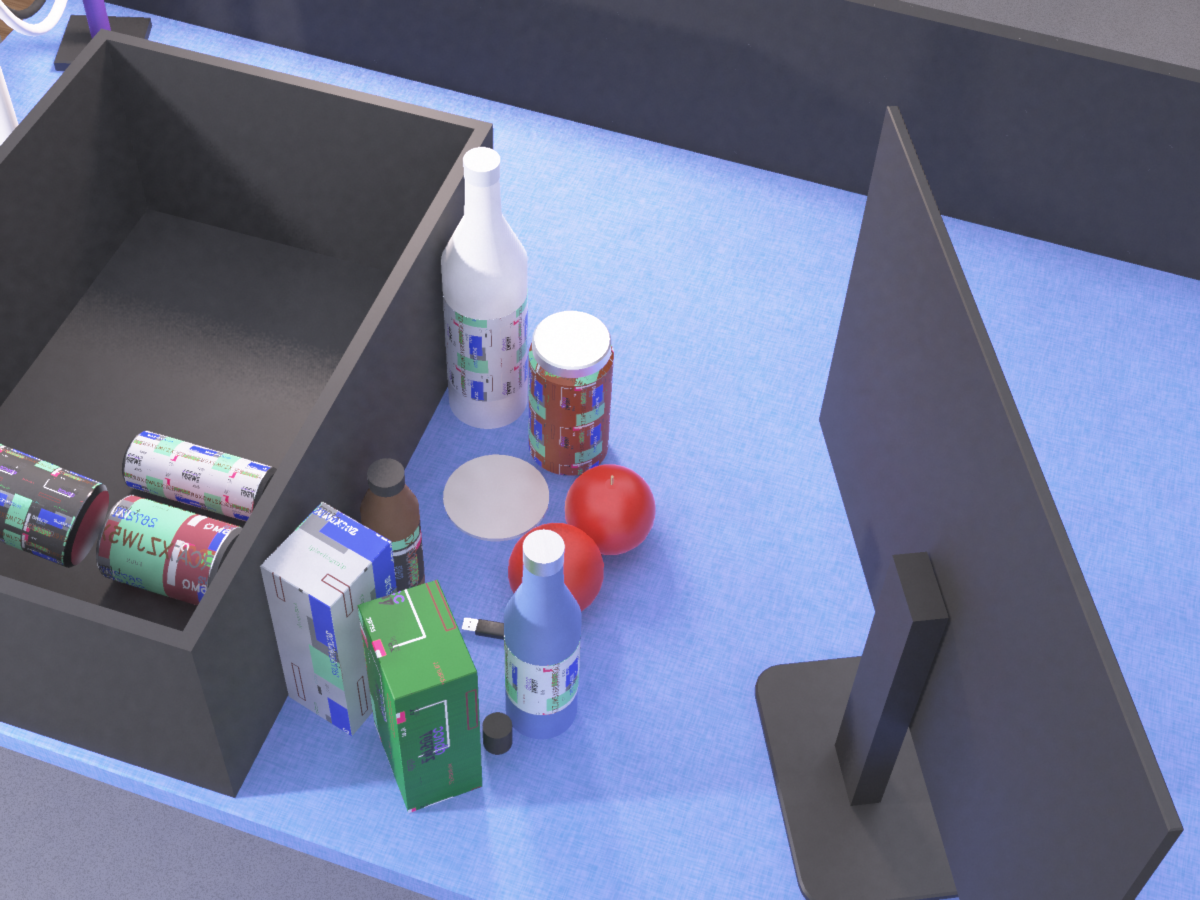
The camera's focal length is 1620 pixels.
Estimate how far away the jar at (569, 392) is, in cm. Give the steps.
Real size ≈ 7.3 cm
Edges: (529, 392), (611, 394)
Size in the image = √((611 − 529)² + (394 − 392)²) = 82 px
Depth = focal length × real size ÷ size in the image = 1620 × 7.3 ÷ 82 = 144.2 cm
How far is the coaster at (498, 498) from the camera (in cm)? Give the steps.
Real size ≈ 9.6 cm
Edges: (443, 498), (548, 498)
Size in the image = 548 − 443 = 105 px
Depth = focal length × real size ÷ size in the image = 1620 × 9.6 ÷ 105 = 148.1 cm
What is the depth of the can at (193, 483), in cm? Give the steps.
Real size ≈ 5.2 cm
Edges: (188, 504), (204, 447)
Size in the image = √((204 − 188)² + (504 − 447)²) = 59 px
Depth = focal length × real size ÷ size in the image = 1620 × 5.2 ÷ 59 = 142.8 cm
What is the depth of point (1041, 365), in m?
1.622
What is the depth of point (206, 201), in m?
1.675
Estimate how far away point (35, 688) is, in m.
1.256
